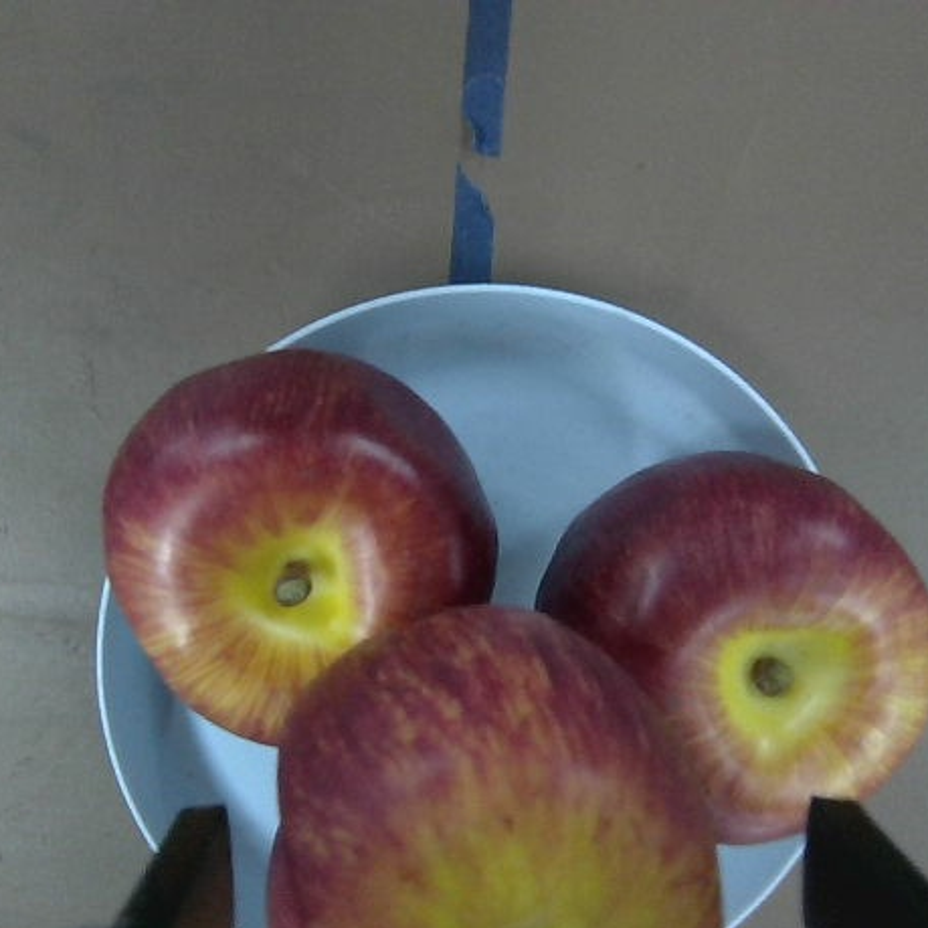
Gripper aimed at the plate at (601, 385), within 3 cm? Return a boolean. false
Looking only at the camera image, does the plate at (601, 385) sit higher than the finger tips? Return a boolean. true
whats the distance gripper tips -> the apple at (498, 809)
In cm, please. 4.8
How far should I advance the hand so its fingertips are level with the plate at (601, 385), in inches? 2.7
